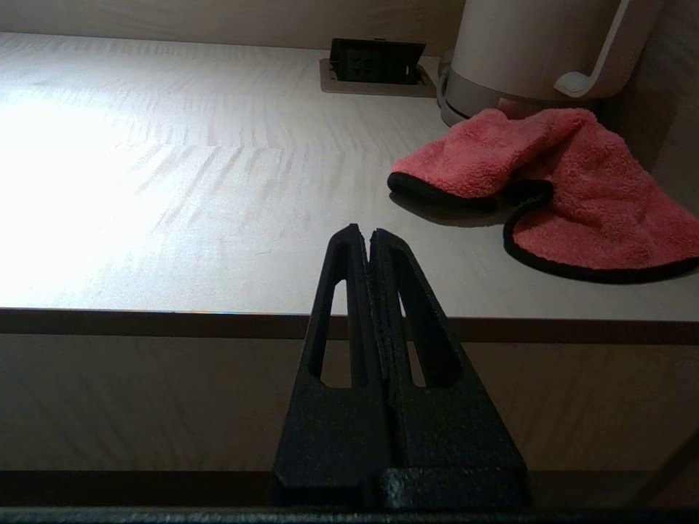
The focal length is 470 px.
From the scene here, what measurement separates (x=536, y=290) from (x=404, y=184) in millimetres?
115

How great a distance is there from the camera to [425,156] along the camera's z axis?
351 millimetres

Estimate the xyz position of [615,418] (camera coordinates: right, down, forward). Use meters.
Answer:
(0.184, 0.108, 0.327)

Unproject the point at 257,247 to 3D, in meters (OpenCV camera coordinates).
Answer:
(-0.058, -0.009, 0.294)

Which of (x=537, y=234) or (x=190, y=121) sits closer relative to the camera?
(x=537, y=234)

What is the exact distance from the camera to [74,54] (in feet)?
1.873

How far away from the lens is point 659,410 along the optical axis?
0.325 meters

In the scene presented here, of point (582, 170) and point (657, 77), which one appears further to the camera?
point (657, 77)

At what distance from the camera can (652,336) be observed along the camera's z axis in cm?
28.1

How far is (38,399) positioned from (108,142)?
22.1 cm

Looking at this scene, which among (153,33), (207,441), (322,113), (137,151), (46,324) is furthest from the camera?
(153,33)

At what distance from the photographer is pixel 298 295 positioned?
263 millimetres

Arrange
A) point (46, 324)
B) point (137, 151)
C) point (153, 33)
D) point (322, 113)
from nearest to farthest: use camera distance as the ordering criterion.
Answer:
point (46, 324), point (137, 151), point (322, 113), point (153, 33)

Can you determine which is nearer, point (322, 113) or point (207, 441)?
point (207, 441)

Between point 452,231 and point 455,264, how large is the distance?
3.8 centimetres

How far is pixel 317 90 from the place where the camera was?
1.751 ft

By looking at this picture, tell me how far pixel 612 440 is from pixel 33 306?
386 millimetres

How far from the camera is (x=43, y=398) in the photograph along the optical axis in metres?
0.273

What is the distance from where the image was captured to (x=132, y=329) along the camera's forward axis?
9.72 inches

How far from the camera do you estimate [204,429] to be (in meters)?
0.301

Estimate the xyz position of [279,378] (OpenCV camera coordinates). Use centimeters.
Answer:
(-4.2, 7.0, 27.8)

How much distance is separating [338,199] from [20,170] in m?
0.242

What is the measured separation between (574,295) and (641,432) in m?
0.137
